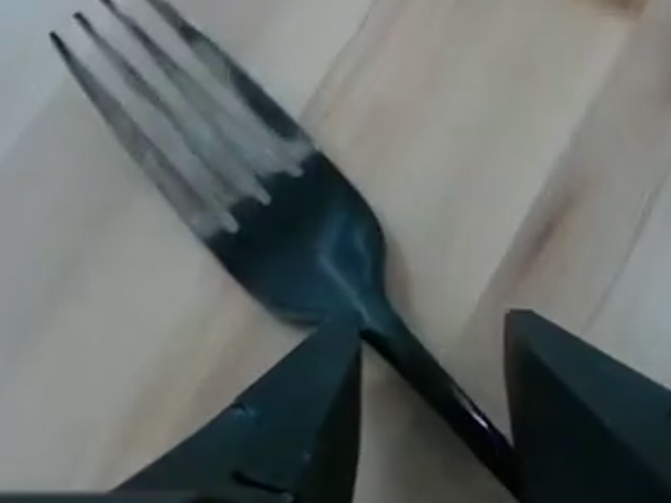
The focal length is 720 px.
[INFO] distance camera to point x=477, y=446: 10.3 centimetres.
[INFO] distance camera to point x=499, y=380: 10.6 centimetres.
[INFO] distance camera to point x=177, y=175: 12.2 centimetres.
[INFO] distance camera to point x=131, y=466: 11.3 centimetres.
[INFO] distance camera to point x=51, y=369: 11.9 centimetres.
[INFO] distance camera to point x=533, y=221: 11.0 centimetres.
